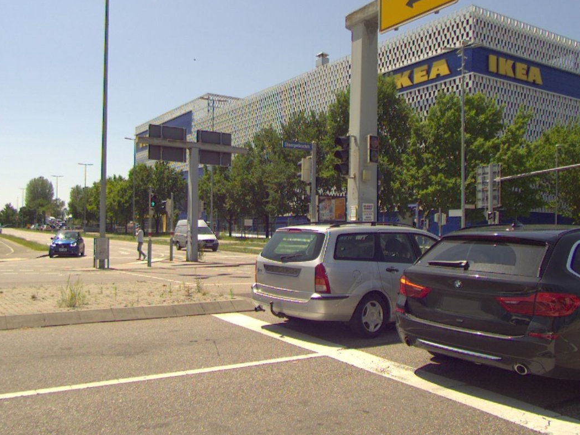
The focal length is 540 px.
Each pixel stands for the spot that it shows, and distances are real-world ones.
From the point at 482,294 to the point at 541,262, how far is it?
51cm

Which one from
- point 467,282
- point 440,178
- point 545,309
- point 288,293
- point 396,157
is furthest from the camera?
point 396,157

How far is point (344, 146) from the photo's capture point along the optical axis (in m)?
11.4

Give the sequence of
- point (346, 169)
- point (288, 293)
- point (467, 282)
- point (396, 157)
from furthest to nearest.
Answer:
point (396, 157), point (346, 169), point (288, 293), point (467, 282)

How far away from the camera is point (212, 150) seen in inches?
1146

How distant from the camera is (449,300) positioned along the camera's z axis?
4926 millimetres

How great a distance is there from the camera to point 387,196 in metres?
61.8

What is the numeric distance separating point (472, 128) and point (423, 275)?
5279 centimetres

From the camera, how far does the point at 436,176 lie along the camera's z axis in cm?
5240

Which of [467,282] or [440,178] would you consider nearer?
[467,282]

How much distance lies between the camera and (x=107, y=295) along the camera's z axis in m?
8.83

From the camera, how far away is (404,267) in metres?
5.17

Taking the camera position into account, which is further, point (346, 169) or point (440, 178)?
point (440, 178)

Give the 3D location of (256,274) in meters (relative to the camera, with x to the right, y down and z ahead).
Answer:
(-0.46, 0.75, 7.30)

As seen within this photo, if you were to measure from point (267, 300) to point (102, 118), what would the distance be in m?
18.1

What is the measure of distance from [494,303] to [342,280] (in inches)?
99.4

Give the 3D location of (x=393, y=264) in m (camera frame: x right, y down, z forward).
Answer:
(0.97, 0.43, 5.29)

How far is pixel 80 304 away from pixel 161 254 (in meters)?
21.9

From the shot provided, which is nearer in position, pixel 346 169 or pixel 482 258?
pixel 482 258

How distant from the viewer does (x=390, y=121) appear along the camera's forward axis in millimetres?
61730

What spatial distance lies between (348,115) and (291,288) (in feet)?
19.3

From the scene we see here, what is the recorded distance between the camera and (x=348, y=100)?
11800 mm

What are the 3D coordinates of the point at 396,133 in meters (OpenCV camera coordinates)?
(11.90, -9.07, 63.12)
